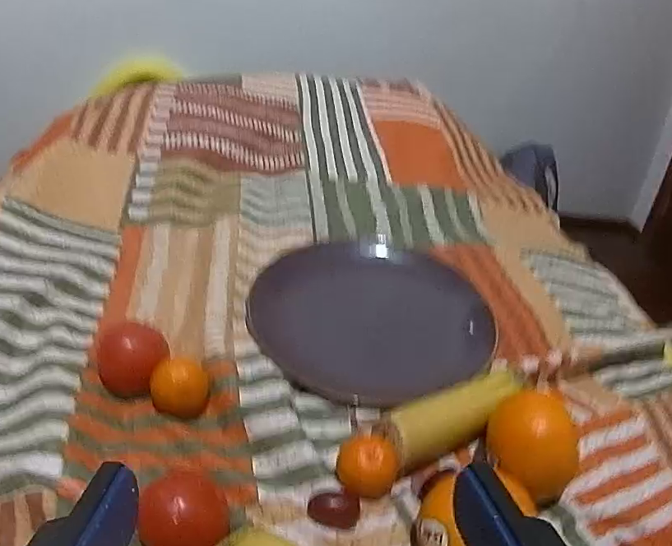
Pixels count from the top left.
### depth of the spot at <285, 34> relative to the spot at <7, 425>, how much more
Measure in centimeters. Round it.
106

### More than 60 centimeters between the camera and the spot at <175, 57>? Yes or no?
Yes

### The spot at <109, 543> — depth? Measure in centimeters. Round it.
8

